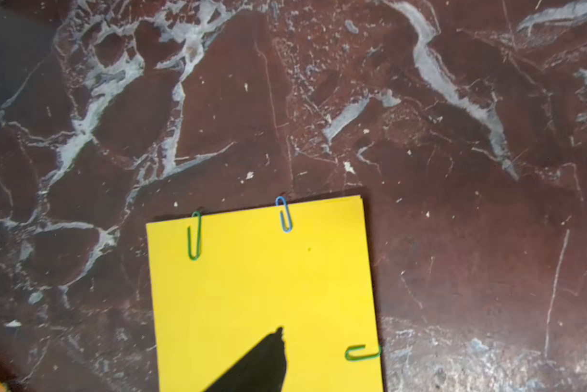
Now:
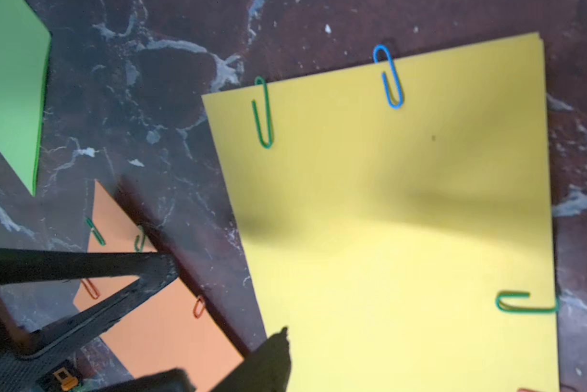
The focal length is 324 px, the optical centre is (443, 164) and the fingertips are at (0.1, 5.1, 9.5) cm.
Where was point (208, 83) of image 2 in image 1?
[91, 248]
